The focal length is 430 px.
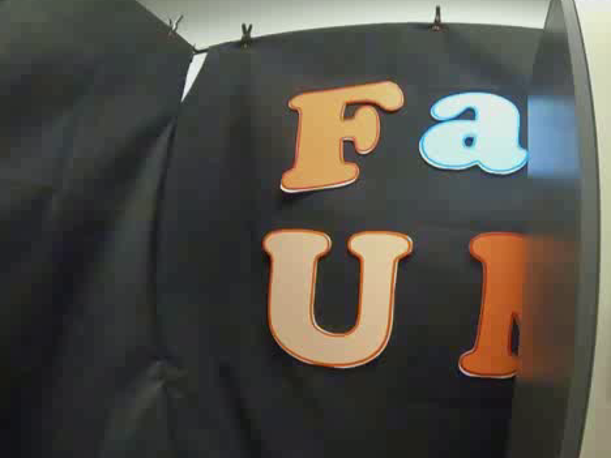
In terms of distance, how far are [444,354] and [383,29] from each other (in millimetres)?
970

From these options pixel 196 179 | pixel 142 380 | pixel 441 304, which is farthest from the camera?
pixel 196 179

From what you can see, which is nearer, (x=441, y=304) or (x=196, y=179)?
(x=441, y=304)

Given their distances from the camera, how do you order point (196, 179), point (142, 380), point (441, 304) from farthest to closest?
point (196, 179) > point (142, 380) > point (441, 304)

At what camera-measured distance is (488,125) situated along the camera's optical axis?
2.857ft

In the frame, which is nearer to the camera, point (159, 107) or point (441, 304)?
point (441, 304)

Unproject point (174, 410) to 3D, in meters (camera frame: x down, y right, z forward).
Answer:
(0.477, -0.353, 0.913)

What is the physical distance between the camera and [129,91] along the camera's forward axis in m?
0.983

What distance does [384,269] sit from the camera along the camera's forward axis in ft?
2.742

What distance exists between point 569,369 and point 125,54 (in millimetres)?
1199

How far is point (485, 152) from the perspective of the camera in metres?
0.852

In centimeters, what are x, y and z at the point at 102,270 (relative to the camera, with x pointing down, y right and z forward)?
(8.3, -47.7, 88.6)

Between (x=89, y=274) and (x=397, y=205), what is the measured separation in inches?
27.72

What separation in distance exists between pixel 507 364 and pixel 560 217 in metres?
0.441

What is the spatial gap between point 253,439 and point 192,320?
356 mm

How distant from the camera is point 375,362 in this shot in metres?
0.797

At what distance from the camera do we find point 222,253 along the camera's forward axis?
3.272 feet

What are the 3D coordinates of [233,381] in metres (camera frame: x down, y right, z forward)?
(0.398, -0.190, 0.930)

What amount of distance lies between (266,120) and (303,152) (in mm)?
157

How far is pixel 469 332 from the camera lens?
0.739 meters

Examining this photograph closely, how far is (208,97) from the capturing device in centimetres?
112.1

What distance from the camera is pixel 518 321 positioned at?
67.9 cm

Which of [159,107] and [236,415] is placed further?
[159,107]
